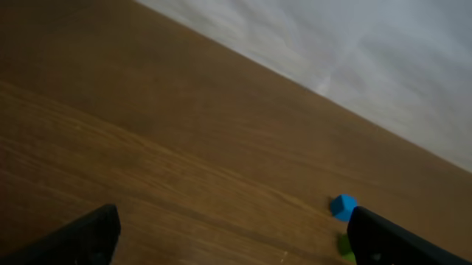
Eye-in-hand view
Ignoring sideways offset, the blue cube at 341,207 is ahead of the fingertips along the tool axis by 19.7 centimeters.
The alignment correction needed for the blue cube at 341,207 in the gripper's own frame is 14.7 centimeters to the right and 17.5 centimeters down.
